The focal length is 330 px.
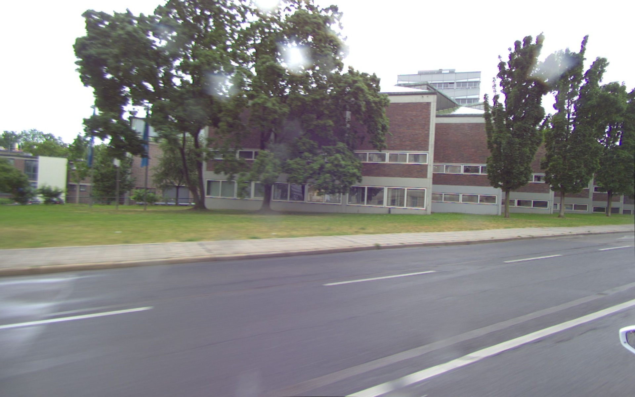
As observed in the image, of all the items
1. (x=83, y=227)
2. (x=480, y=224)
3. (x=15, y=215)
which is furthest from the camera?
(x=480, y=224)

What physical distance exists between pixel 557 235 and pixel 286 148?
15.5 meters

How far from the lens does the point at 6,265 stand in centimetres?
645

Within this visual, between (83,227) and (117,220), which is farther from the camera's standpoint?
(117,220)

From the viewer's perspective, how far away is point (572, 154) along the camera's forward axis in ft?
99.2

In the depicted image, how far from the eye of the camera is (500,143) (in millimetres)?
25060

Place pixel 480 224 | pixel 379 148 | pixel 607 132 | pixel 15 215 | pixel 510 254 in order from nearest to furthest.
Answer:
pixel 510 254, pixel 15 215, pixel 480 224, pixel 379 148, pixel 607 132

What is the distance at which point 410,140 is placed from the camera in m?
27.5

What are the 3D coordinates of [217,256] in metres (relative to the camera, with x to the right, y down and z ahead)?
(-2.66, 1.39, 8.50)

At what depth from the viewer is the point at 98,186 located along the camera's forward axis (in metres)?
46.8

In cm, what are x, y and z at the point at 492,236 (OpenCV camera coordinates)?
(764, 149, 1445)

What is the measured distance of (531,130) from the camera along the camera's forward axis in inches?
992

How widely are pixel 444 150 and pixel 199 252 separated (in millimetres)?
30523

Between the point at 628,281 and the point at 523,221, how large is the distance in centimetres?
1603

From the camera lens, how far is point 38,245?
27.3 ft

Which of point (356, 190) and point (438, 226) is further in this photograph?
point (356, 190)

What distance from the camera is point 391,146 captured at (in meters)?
27.9

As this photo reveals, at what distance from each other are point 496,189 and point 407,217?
18.7 meters

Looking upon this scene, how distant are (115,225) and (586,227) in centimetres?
2472

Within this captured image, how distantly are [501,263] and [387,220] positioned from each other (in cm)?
891

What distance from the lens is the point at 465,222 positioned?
18.7 metres

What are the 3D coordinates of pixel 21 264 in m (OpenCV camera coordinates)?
(-6.03, 1.24, 6.58)
